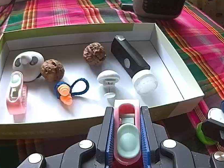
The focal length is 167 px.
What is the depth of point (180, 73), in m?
0.210
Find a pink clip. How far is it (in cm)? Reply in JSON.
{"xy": [127, 132], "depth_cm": 10.4}
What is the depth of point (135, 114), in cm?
11.1
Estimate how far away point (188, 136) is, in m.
0.172
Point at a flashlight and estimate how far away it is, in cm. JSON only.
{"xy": [133, 62], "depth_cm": 20.5}
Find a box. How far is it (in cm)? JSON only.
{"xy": [83, 128], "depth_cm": 14.1}
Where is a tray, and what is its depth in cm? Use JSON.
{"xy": [181, 75], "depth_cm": 20.9}
